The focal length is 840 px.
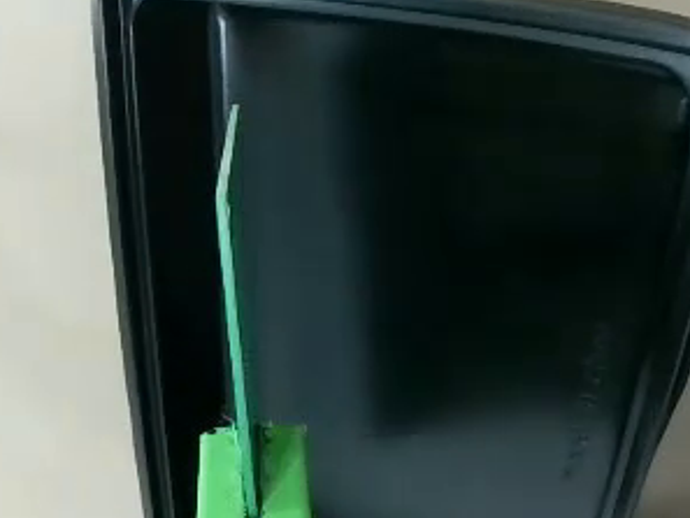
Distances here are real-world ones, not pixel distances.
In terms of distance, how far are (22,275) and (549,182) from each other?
0.681 feet

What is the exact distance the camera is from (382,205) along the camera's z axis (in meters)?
0.19

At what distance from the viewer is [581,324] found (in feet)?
0.57

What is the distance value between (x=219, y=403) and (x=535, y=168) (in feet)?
0.40

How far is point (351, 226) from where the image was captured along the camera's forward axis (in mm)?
200

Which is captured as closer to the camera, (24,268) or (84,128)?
(84,128)

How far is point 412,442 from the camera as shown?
0.701ft

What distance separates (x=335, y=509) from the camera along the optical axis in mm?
240

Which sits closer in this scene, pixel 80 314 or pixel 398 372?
pixel 398 372

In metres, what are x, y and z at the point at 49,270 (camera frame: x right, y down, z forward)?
(-0.104, 0.004, 0.285)

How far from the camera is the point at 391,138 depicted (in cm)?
18.5

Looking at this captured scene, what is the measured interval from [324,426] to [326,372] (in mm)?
18

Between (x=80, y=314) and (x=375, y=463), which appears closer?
(x=375, y=463)

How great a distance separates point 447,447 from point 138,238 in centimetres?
9.3

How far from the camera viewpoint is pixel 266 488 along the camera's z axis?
12.8 cm

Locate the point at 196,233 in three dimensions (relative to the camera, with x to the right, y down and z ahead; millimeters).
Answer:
(-38, -7, 214)

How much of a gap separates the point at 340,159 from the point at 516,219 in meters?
0.04

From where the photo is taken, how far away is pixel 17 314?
309 millimetres

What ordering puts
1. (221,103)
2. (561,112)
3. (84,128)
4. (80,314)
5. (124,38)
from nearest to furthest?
1. (561,112)
2. (124,38)
3. (221,103)
4. (84,128)
5. (80,314)

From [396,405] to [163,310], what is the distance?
6.5cm

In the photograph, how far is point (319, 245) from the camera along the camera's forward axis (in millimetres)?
207

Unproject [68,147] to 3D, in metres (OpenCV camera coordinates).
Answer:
(-0.087, -0.036, 0.255)

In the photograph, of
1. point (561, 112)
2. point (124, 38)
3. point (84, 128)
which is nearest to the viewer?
point (561, 112)
